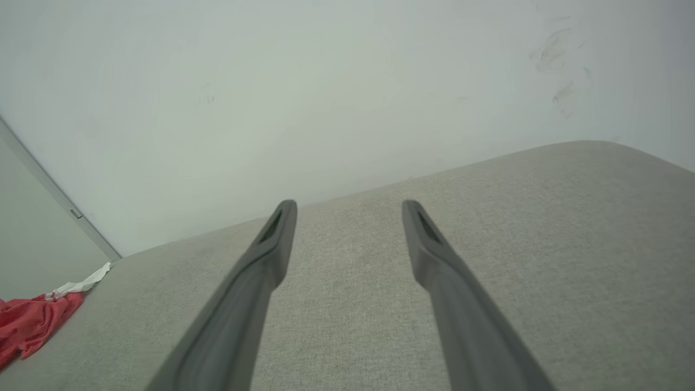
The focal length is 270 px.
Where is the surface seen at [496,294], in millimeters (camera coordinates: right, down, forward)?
(132, 89, 227)

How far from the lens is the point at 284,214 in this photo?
97 millimetres

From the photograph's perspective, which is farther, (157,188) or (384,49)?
(157,188)

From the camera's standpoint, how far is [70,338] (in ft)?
1.23

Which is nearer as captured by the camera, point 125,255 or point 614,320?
point 614,320

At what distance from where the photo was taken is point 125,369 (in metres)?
0.29

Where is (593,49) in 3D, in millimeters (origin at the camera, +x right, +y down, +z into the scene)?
(495, -286, 499)

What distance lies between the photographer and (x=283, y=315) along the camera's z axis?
279mm

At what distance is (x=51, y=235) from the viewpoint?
768mm

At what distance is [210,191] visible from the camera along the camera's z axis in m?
0.76

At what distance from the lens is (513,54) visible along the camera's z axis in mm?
521

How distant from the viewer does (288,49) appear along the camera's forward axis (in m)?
0.56

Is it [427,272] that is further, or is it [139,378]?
[139,378]

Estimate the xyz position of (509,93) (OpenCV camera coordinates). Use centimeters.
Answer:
(35.0, -21.3, 55.7)

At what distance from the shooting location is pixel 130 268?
543mm

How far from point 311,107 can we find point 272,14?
0.650 ft

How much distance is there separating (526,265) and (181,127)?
77.2 cm

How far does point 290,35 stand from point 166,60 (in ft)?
1.00

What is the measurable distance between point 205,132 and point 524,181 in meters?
0.70

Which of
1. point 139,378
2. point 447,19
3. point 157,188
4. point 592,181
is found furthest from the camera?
point 157,188

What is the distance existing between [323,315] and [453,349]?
224 millimetres

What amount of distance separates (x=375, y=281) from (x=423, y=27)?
0.50m

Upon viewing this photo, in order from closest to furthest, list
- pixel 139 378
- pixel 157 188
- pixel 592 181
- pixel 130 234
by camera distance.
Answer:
1. pixel 139 378
2. pixel 592 181
3. pixel 157 188
4. pixel 130 234
